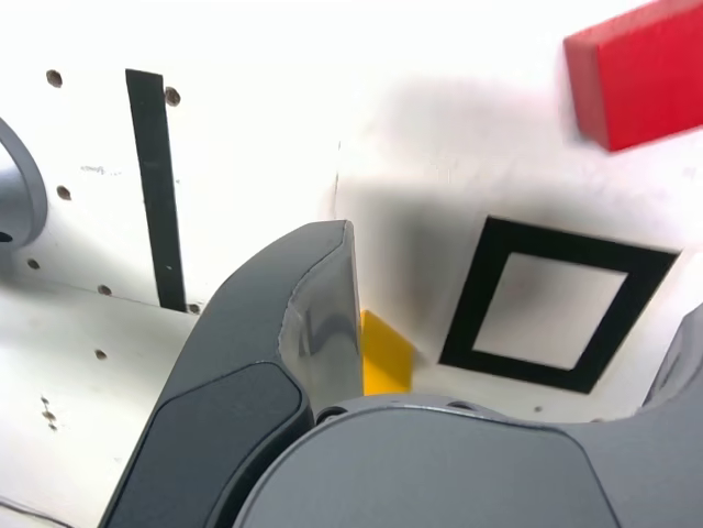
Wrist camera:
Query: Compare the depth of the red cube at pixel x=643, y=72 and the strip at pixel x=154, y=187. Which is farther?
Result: the strip
